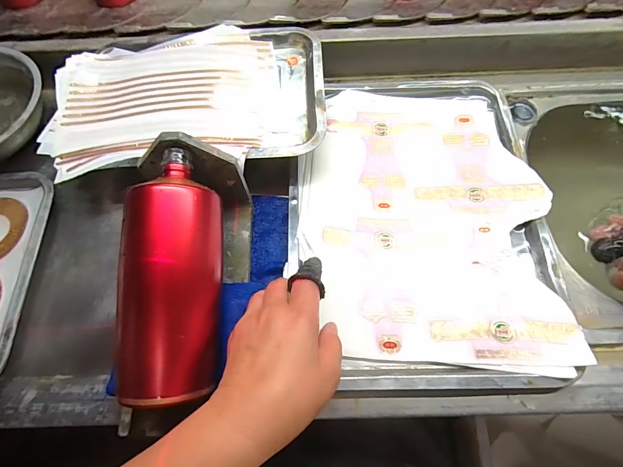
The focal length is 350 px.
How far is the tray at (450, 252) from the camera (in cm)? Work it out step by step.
Endpoints: (332, 89), (594, 363)
True span ≈ 43.3 cm
Span in the image = √((594 - 332)² + (363 - 89)²) = 379 px
Distance = focal length × true span / span in the image = 350 × 43.3 / 379 = 40.0 cm
